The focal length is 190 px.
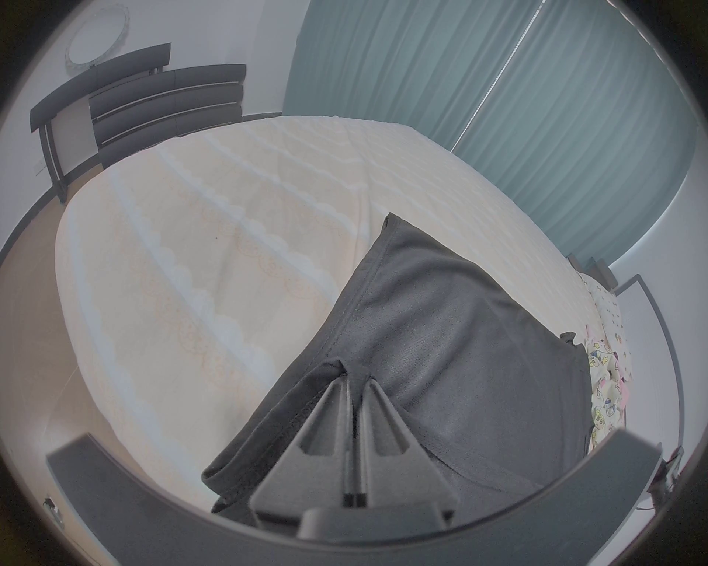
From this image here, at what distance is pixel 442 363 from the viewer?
140 mm

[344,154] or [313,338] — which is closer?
[313,338]

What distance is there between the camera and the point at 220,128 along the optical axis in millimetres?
245

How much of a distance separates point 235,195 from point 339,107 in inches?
73.56

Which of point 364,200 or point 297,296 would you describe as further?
point 364,200

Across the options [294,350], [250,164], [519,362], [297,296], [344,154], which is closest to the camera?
[294,350]

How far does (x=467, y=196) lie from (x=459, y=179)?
145 millimetres

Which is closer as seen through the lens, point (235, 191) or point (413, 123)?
point (235, 191)

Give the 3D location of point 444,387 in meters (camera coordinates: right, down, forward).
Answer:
(0.069, 0.080, 0.127)

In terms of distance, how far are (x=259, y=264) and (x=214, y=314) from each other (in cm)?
5.1

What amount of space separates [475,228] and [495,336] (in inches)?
9.54

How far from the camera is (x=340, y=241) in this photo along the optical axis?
0.184 metres

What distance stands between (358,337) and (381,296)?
4.0cm

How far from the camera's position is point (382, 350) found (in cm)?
13.0

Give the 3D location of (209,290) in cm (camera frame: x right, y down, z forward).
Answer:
(-10.1, 0.5, 11.6)

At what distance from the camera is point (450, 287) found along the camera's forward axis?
0.627 ft

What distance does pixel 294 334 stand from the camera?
12.2 cm

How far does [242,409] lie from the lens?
0.288ft

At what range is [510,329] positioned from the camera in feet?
0.647

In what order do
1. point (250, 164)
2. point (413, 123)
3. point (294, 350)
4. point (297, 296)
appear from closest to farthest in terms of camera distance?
point (294, 350), point (297, 296), point (250, 164), point (413, 123)

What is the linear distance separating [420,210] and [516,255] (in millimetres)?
290

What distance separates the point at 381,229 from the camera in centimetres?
21.6

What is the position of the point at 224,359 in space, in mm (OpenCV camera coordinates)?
(-78, 46, 98)
